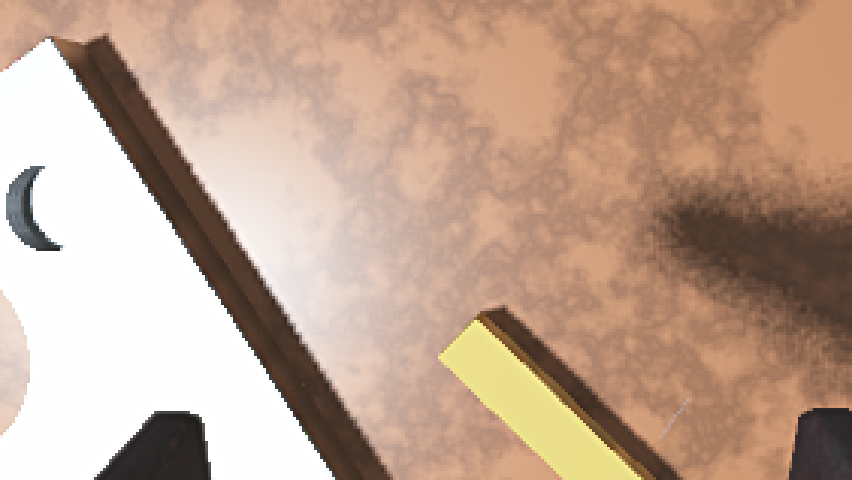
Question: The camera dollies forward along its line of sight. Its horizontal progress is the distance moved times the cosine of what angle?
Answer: 79 degrees.

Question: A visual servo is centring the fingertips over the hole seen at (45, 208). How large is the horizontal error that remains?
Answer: 11.2 cm.

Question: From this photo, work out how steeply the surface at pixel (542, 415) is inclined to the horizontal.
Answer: 1 degree.

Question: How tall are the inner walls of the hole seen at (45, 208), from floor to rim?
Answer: 0.7 cm.

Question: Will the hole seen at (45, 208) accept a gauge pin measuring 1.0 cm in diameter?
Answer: Yep.

